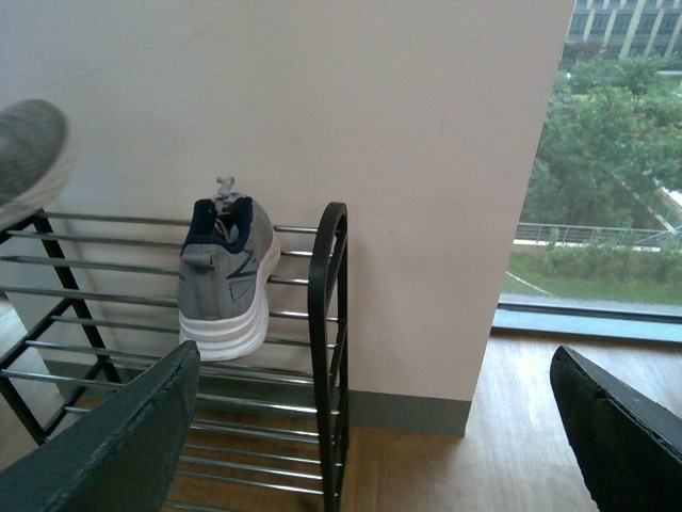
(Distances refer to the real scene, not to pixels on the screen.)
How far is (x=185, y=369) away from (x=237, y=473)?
86.0 cm

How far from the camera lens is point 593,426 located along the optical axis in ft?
0.276

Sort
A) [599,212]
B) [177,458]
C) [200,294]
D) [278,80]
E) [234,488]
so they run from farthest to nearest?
[599,212]
[234,488]
[278,80]
[200,294]
[177,458]

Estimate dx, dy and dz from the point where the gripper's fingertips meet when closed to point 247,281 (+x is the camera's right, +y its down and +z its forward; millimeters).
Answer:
(-104, -2, 334)

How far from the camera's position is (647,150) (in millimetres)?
945

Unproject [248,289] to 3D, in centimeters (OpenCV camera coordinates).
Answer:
(-9.4, 2.9, 43.4)

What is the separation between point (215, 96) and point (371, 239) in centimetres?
28.0

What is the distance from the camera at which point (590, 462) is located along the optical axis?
0.279 ft

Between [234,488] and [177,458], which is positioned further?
[234,488]

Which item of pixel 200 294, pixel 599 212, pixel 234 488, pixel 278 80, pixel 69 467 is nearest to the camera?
pixel 69 467

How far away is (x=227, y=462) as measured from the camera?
852mm

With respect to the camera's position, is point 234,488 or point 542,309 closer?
point 234,488

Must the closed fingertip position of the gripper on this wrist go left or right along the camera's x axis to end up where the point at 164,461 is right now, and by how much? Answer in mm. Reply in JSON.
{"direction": "left", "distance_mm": 43}

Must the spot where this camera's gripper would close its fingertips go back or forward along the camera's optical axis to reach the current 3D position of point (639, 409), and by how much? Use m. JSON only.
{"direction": "back", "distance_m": 0.024}

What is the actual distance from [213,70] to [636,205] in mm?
1023

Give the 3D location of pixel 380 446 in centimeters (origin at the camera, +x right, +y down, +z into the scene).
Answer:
(8.3, 38.8, 88.6)

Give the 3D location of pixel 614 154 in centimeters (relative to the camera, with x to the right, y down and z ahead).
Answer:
(62.5, -24.5, 96.2)

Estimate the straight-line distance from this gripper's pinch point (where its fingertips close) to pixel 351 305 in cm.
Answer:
58.6

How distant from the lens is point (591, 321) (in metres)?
1.245

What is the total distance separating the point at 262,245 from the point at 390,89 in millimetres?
240

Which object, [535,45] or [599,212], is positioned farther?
[599,212]

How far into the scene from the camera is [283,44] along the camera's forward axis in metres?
0.490

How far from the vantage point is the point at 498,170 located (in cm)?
54.6

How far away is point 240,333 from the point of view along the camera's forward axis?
42.6cm

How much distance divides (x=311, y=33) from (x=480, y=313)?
1.543 ft

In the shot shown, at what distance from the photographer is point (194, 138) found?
1.848 feet

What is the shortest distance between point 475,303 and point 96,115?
1.987 ft
